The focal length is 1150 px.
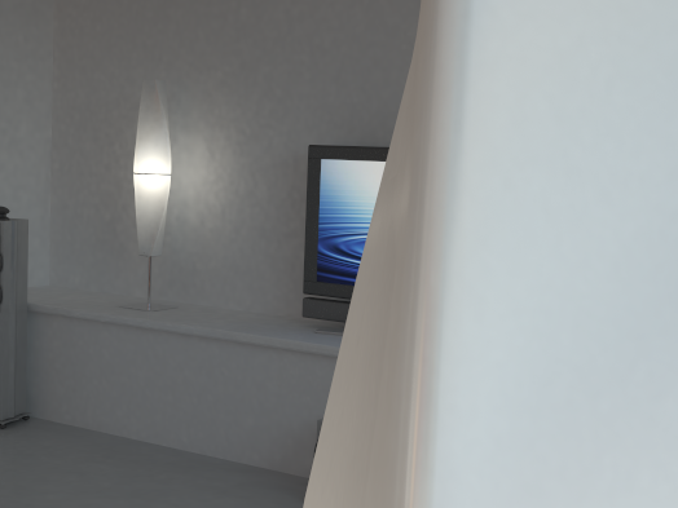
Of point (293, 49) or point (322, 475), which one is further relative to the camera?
point (293, 49)

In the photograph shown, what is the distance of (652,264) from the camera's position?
0.29m

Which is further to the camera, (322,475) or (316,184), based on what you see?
(316,184)

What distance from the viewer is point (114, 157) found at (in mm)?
6761

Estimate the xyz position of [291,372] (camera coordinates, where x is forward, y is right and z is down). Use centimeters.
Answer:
(542, -22, 56)

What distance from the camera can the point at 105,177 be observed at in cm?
681

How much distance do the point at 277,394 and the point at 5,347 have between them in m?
1.61

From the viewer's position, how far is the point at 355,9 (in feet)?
19.1

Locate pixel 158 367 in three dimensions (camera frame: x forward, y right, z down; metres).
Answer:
(5.86, -0.93, 0.58)

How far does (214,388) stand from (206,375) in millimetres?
78

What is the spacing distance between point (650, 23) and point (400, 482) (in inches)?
5.2

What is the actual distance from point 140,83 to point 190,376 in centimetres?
187

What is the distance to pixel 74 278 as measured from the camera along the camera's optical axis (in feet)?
22.9

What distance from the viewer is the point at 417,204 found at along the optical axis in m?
0.30

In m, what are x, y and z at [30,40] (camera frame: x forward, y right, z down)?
(6.83, -1.84, -1.28)

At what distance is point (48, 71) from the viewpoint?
22.9 feet

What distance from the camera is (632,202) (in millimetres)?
290

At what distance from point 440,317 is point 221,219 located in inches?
241

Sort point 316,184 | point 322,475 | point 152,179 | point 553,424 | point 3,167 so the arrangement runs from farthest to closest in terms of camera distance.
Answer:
1. point 3,167
2. point 152,179
3. point 316,184
4. point 322,475
5. point 553,424

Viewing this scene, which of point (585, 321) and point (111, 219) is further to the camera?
point (111, 219)

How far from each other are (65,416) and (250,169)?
169 cm

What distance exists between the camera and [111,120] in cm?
676

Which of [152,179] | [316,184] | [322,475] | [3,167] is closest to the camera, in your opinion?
[322,475]
